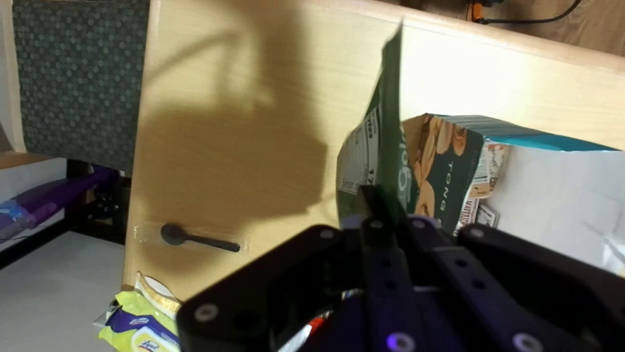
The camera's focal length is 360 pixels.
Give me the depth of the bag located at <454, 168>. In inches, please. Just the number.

13.5

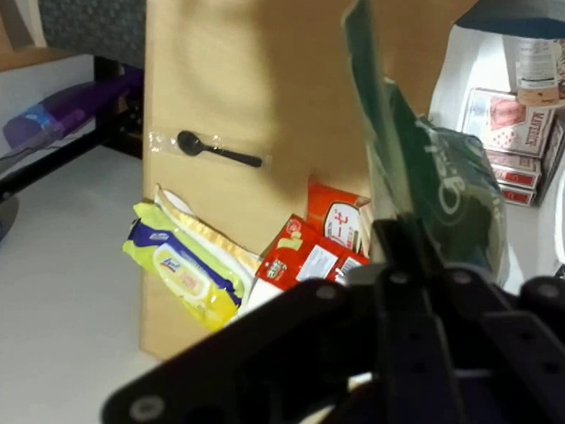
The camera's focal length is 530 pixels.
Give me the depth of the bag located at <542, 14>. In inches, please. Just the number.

13.8

